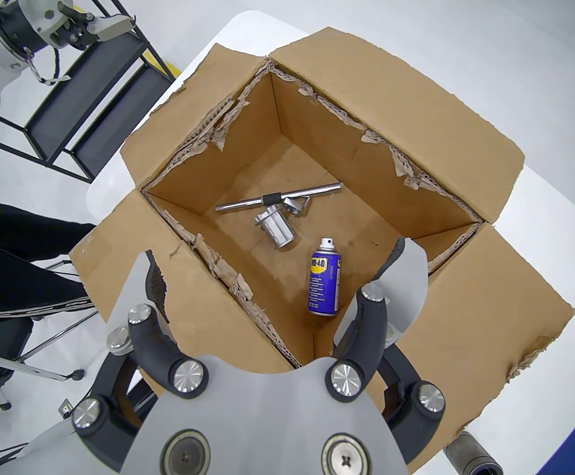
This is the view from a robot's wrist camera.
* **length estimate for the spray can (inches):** 4.5
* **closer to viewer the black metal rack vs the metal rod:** metal rod
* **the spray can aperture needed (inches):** 1.8
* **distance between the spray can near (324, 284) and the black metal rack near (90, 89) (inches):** 51.3
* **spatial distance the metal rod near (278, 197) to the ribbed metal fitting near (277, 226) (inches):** 2.4
